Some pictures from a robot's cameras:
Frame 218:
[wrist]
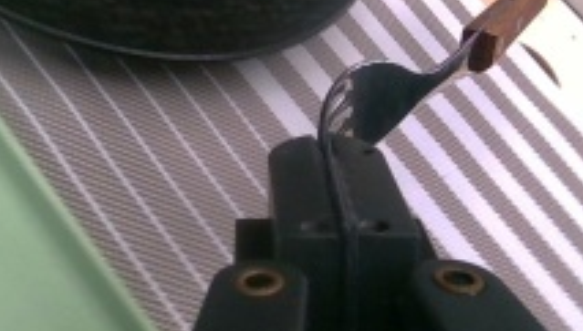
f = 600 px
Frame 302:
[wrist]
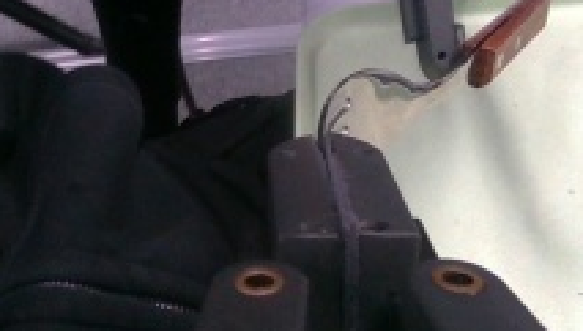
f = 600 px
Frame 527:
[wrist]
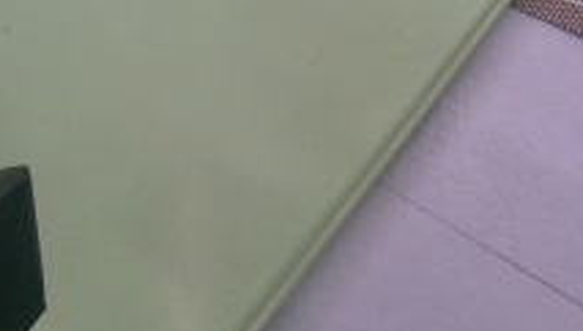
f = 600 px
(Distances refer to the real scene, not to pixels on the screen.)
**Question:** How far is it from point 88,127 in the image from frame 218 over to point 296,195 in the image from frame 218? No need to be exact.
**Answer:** approx 113mm

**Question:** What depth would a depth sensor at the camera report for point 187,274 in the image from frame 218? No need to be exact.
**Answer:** It's about 181mm away.

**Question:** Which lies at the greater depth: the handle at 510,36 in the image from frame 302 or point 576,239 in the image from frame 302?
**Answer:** Point 576,239 in the image from frame 302 sits farther back.

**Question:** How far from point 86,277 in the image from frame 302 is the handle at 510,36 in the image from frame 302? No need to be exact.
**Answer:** They're about 173mm apart.

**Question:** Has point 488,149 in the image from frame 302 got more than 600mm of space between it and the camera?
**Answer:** nope

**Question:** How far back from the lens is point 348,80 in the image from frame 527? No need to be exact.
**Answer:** It's roughly 211mm from the lens.

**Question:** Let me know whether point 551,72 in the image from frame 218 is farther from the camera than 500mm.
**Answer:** nope

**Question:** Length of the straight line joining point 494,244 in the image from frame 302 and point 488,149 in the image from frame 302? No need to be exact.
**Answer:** It comes to 52mm.

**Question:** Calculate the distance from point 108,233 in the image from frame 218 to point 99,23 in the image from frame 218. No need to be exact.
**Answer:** Best guess: 71mm.

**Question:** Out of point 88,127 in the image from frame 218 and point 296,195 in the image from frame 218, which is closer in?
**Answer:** Point 296,195 in the image from frame 218 is in front.

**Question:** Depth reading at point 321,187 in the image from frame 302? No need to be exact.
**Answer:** 103mm, roughly.

